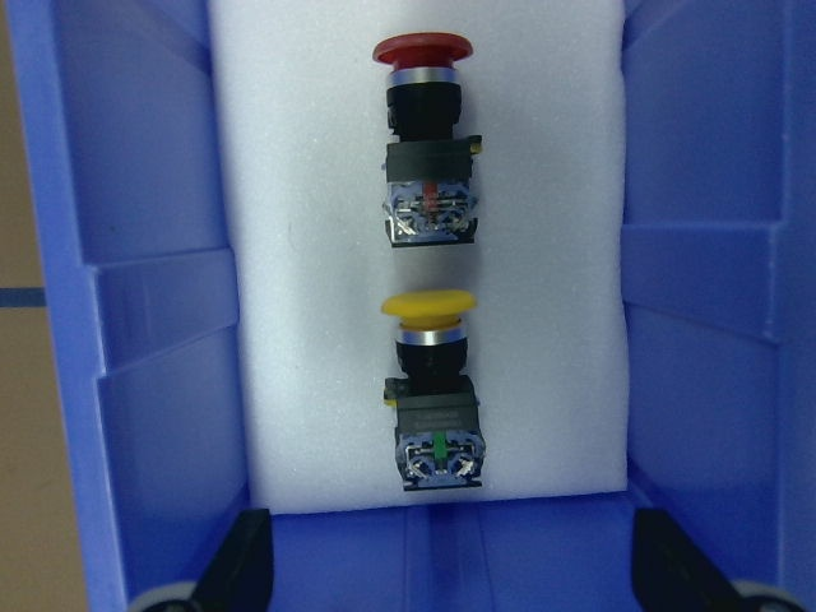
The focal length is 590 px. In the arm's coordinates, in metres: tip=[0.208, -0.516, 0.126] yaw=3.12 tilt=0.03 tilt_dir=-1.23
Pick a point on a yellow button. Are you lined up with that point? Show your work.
Yellow button: pixel (430, 384)
Going straight down, the gripper lands at: (446, 438)
Offset right in the image ~ -0.005 m
Offset up in the image ~ 0.021 m
Image right, in the arm's axes = (cos(yaw), sin(yaw)) = (cos(3.12), sin(3.12)) = (-1.000, 0.022)
Image up, in the arm's axes = (-sin(yaw), cos(yaw)) = (-0.022, -1.000)
Move = offset right * image right + offset up * image up = -0.005 * (-1.000, 0.022) + 0.021 * (-0.022, -1.000) = (0.005, -0.021) m
New position = tip + move = (0.208, -0.516) + (0.005, -0.021) = (0.213, -0.537) m
Distance to move = sqrt(0.005**2 + (-0.021)**2) = 0.022 m
Lined up (within 0.02 m)? 0.022 >= 0.02, so no
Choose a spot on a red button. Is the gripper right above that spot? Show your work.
Red button: pixel (426, 154)
Going straight down, the gripper lands at: (446, 438)
Offset right in the image ~ -0.005 m
Offset up in the image ~ 0.110 m
Image right, in the arm's axes = (cos(yaw), sin(yaw)) = (cos(3.12), sin(3.12)) = (-1.000, 0.022)
Image up, in the arm's axes = (-sin(yaw), cos(yaw)) = (-0.022, -1.000)
Move = offset right * image right + offset up * image up = -0.005 * (-1.000, 0.022) + 0.110 * (-0.022, -1.000) = (0.003, -0.110) m
New position = tip + move = (0.208, -0.516) + (0.003, -0.110) = (0.211, -0.626) m
Distance to move = sqrt(0.003**2 + (-0.110)**2) = 0.110 m
Lined up (within 0.02 m)? 0.110 >= 0.02, so no
